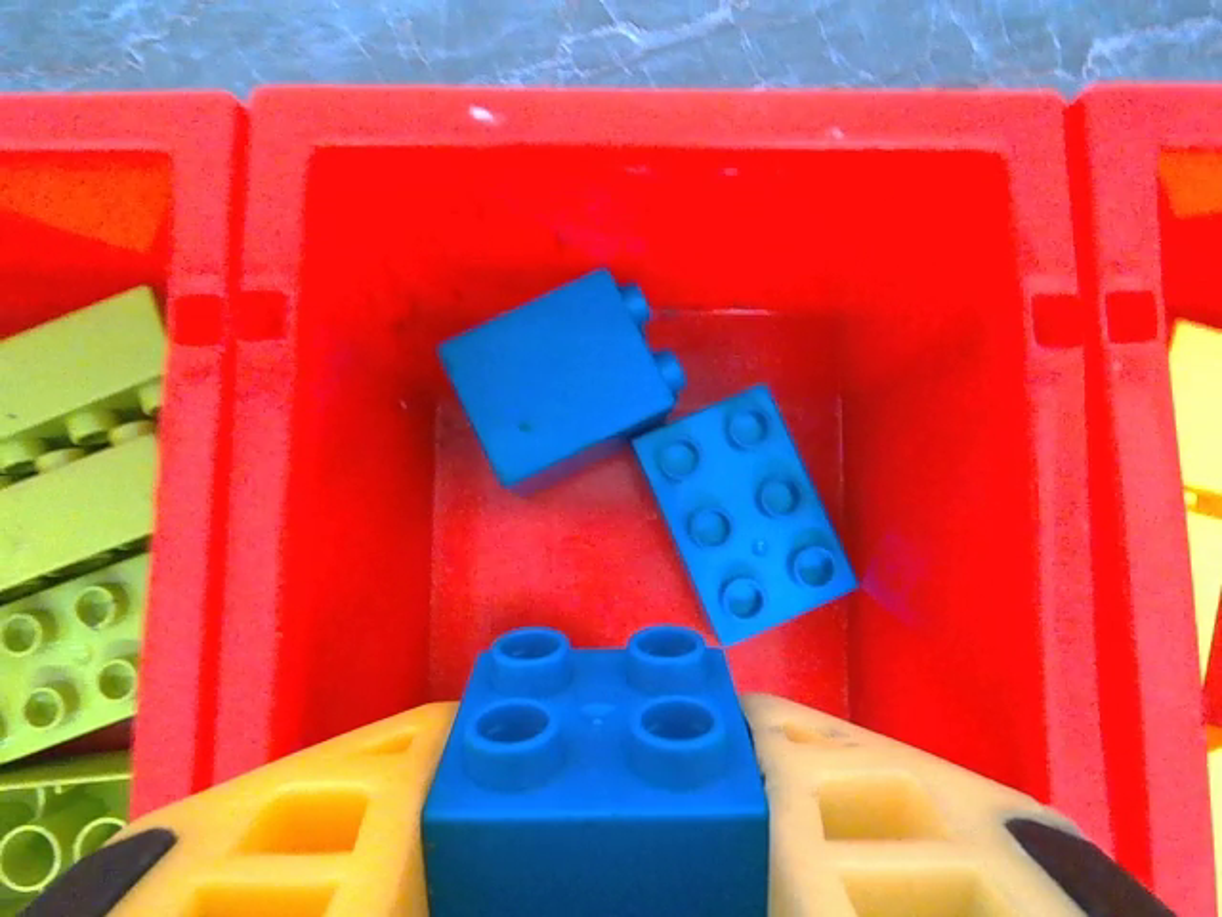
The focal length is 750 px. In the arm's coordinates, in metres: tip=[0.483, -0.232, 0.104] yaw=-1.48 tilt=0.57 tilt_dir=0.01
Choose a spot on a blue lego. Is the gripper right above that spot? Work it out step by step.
Blue lego: pixel (594, 734)
Going straight down, the gripper lands at: (611, 738)
Gap right in the picture ~ -0.003 m
Gap up in the picture ~ 0.005 m
Picture right, in the arm's axes = (cos(yaw), sin(yaw)) = (cos(-1.48), sin(-1.48)) = (0.091, -0.996)
Picture up, in the arm's axes = (-sin(yaw), cos(yaw)) = (0.996, 0.091)
Move = gap right * picture right + gap up * picture up = -0.003 * (0.091, -0.996) + 0.005 * (0.996, 0.091) = (0.005, 0.003) m
Goal = tip + move = (0.483, -0.232) + (0.005, 0.003) = (0.488, -0.229) m
Length of the move = sqrt(0.005**2 + 0.003**2) = 0.006 m
Lined up (within 0.02 m)? 0.006 < 0.02, so yes
